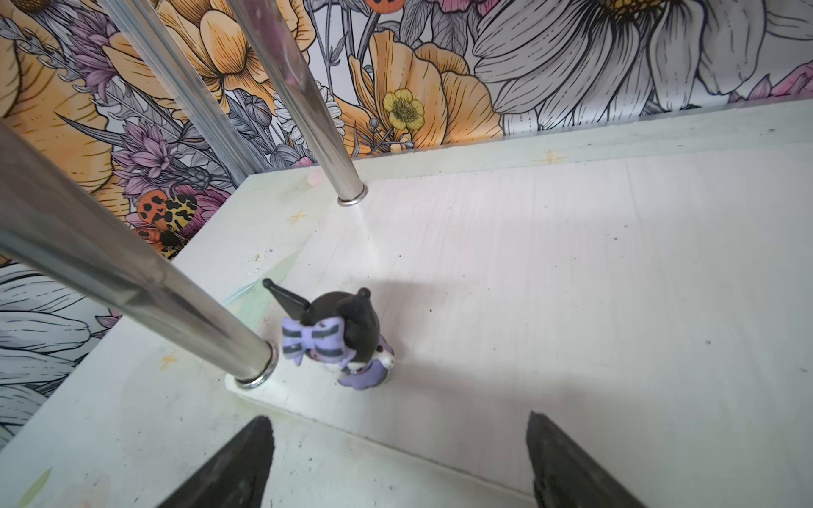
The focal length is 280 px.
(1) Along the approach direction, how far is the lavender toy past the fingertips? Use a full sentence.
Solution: To be level with the lavender toy, the gripper must still advance 0.025 m.
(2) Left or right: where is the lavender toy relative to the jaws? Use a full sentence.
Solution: With the gripper as reference, the lavender toy sits to the left.
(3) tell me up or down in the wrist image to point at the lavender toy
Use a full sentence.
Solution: To face the lavender toy head-on, the arm should shift in its camera frame up.
